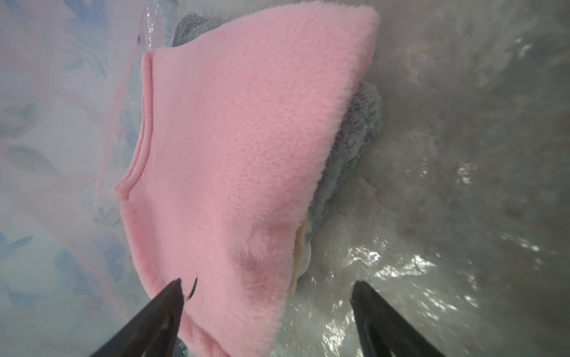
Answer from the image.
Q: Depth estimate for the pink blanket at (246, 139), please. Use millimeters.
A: 116
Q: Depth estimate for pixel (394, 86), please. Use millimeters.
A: 130
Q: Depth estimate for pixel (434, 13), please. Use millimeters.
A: 116
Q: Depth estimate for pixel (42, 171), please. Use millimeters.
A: 429
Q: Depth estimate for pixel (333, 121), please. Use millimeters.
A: 87
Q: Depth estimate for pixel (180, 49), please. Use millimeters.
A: 233
